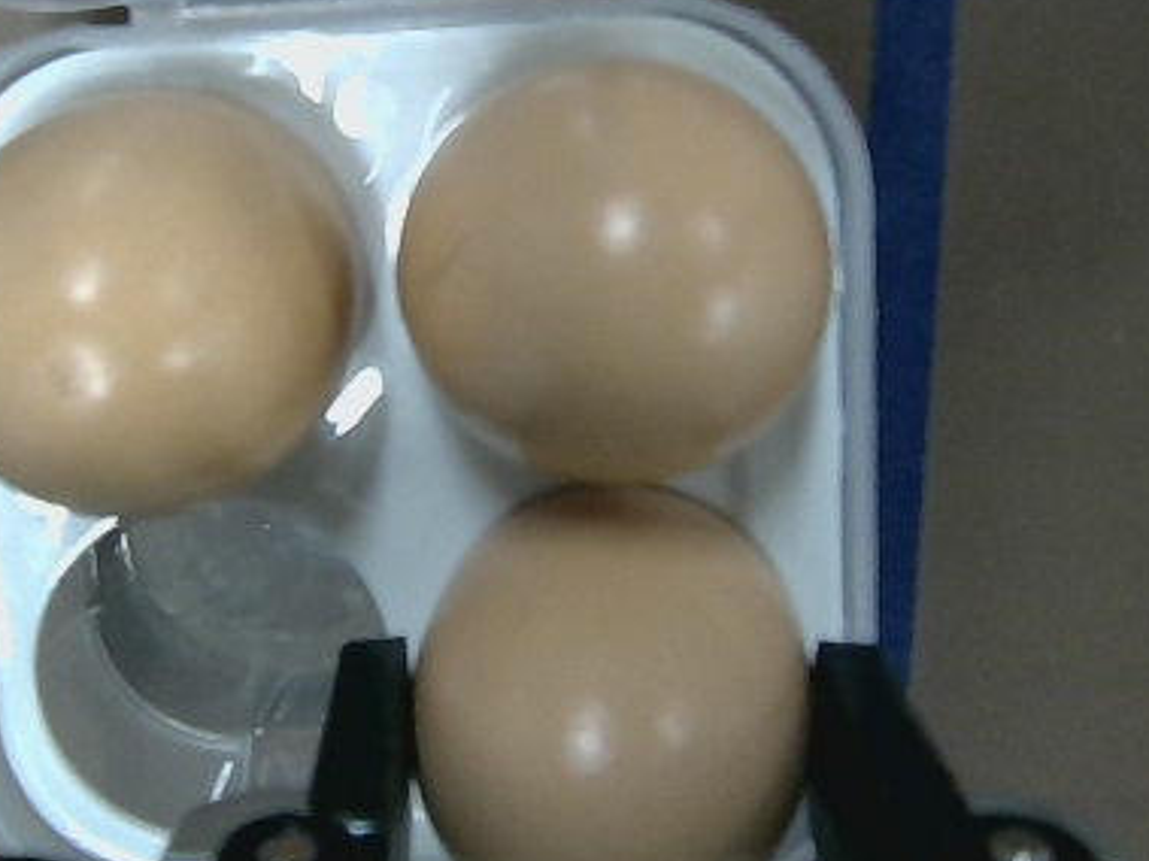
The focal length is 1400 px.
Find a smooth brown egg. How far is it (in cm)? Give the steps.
Position in the image: (137, 301)
Edge pixels: (137, 92), (137, 510)
Size in the image = 510 − 92 = 418 px
True size ≈ 4.0 cm
Depth = focal length × true size ÷ size in the image = 1400 × 4.0 ÷ 418 = 13.4 cm
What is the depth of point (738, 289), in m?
0.12
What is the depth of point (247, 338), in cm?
12.7
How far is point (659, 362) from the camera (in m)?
0.12
